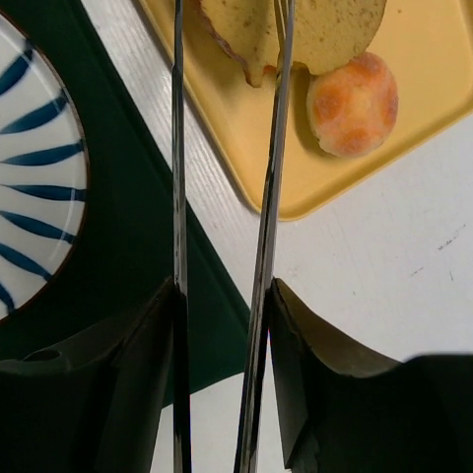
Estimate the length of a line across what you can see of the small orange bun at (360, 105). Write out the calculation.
True size ~ 6.0 cm
Edges: (312, 131), (396, 87)
Size in the image = sqrt((396 - 312)**2 + (131 - 87)**2) = 95 px
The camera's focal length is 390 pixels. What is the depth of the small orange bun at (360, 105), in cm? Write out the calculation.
Depth = focal length * true size / size in the image = 390 * 6.0 / 95 = 24.6 cm
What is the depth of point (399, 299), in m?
0.333
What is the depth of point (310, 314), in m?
0.103
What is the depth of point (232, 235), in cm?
27.9
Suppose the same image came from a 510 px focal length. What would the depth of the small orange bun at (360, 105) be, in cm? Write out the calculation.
Depth = focal length * true size / size in the image = 510 * 6.0 / 95 = 32.2 cm
